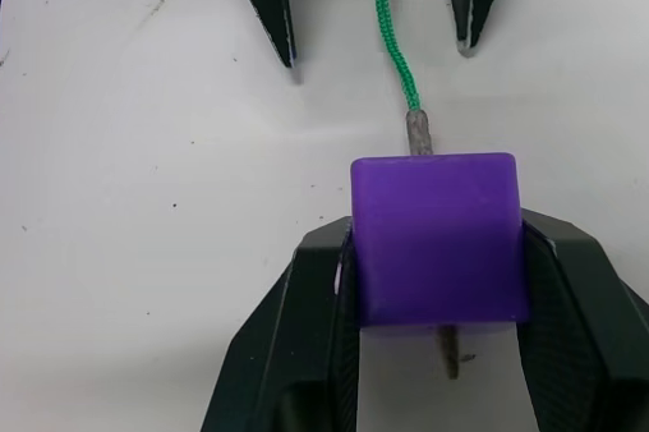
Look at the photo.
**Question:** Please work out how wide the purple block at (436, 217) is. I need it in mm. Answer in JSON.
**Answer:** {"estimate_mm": 27}

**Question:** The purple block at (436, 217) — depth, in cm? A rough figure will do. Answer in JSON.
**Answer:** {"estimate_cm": 8}

